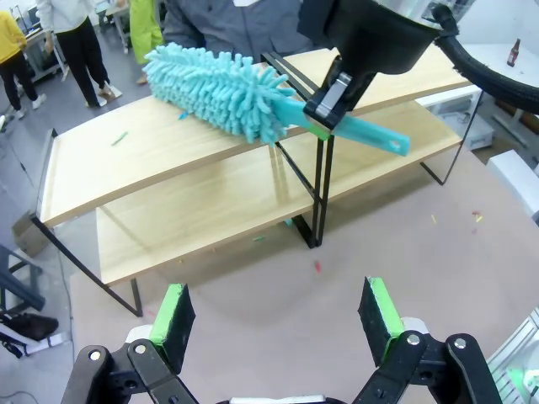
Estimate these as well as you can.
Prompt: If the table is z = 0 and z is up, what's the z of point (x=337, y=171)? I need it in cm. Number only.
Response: 15.9

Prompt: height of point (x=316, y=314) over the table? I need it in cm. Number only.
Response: 0.0

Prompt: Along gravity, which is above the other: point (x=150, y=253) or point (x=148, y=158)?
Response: point (x=148, y=158)

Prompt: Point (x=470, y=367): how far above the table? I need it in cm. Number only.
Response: 49.9

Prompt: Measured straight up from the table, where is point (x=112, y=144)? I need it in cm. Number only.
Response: 33.7

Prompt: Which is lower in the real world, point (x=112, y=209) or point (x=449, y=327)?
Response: point (x=449, y=327)

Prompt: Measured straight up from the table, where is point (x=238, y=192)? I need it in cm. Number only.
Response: 15.5

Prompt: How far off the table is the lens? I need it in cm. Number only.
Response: 59.1

